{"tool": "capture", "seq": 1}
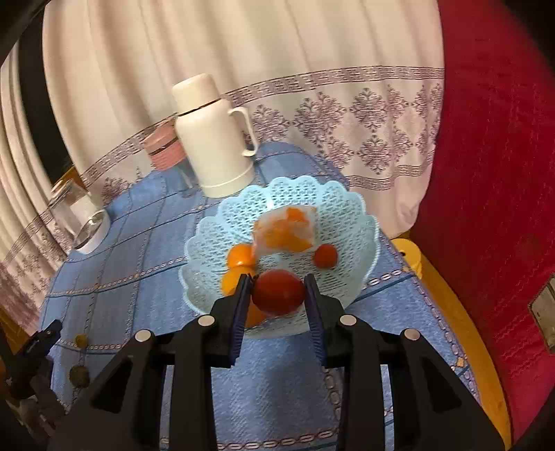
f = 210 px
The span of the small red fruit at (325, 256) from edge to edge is 3 cm.
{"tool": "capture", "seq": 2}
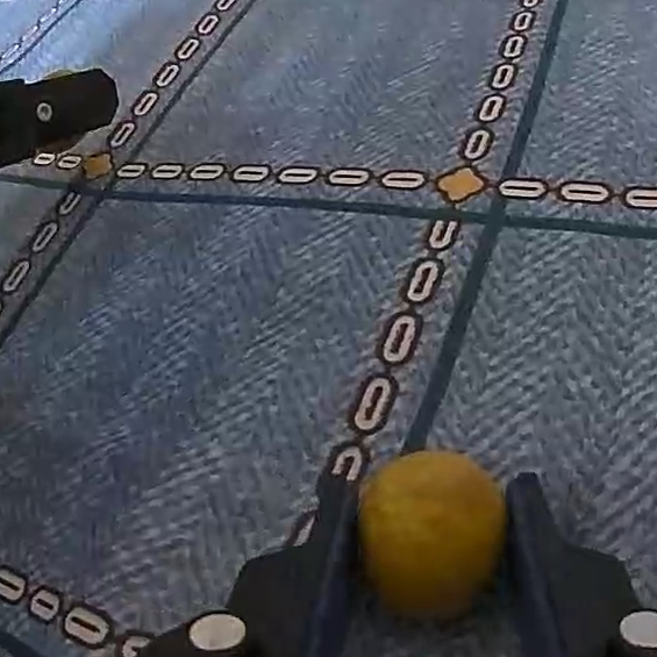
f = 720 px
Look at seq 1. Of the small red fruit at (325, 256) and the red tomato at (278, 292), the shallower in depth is the red tomato.
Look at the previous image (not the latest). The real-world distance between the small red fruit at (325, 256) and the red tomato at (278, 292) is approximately 13 cm.
